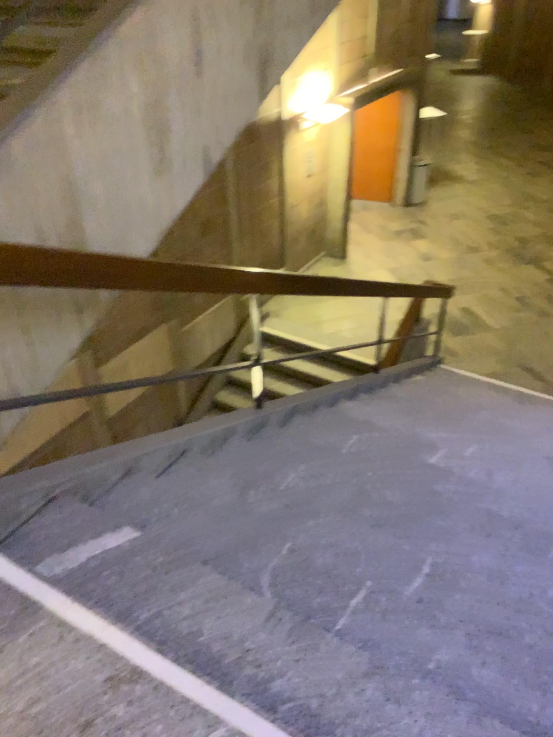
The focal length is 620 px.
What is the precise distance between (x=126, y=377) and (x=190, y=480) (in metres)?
0.50

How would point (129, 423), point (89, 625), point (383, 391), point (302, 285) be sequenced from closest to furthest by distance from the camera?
point (89, 625), point (129, 423), point (302, 285), point (383, 391)

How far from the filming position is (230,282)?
2762 millimetres

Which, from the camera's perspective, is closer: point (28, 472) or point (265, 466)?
point (28, 472)

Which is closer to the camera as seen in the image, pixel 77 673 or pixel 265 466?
pixel 77 673

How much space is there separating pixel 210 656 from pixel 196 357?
4.88 ft

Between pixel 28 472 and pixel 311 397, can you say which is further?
pixel 311 397

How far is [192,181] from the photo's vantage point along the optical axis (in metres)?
2.62

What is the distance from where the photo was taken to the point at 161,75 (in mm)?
2270

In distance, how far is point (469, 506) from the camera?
2854mm

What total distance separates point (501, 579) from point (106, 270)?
1.77 m

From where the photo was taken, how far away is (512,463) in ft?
11.9

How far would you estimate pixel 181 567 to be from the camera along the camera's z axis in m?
1.88

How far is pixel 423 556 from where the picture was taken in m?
2.28

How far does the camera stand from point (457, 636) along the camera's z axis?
1832mm

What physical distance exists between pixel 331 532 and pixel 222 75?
1.91m

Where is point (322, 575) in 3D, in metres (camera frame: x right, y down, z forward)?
(0.16, 0.71, 2.03)

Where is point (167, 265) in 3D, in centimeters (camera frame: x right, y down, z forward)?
(-41, -36, 233)

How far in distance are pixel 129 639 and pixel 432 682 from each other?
0.80 metres

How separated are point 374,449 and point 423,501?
620 mm

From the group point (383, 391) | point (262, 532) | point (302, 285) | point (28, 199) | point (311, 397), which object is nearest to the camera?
point (28, 199)

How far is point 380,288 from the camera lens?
3883 millimetres

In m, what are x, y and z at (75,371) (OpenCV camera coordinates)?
(-0.74, 0.04, 2.28)
